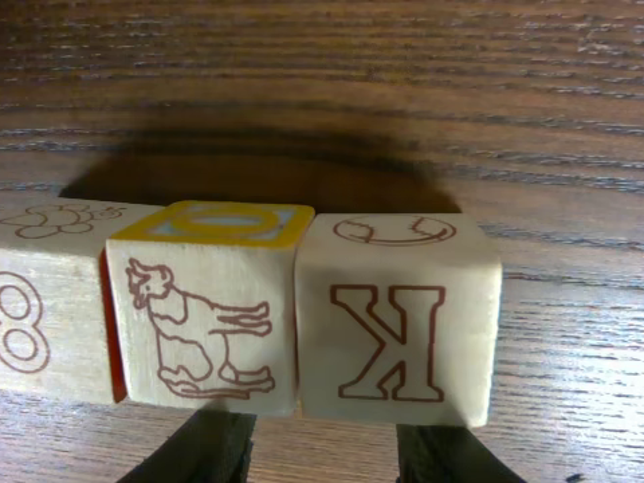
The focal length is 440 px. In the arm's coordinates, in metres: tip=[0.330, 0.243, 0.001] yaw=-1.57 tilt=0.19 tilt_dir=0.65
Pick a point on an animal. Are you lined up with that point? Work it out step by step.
Animal: pixel (47, 220)
Spot straight below the gripper: (326, 372)
Error right in the picture ≈ -0.052 m
Error up in the picture ≈ 0.040 m
Picture right, in the arm's axes = (cos(yaw), sin(yaw)) = (cos(-1.57), sin(-1.57)) = (0.001, -1.000)
Picture up, in the arm's axes = (-sin(yaw), cos(yaw)) = (1.000, 0.001)
Move = error right · picture right + error up · picture up = -0.052 · (0.001, -1.000) + 0.040 · (1.000, 0.001) = (0.040, 0.052) m
Goal = tip + move = (0.330, 0.243) + (0.040, 0.052) = (0.370, 0.295) m
Length of the move = √(0.040² + 0.052²) = 0.066 m
Lined up (within 0.02 m)? 0.066 ≥ 0.02, so no
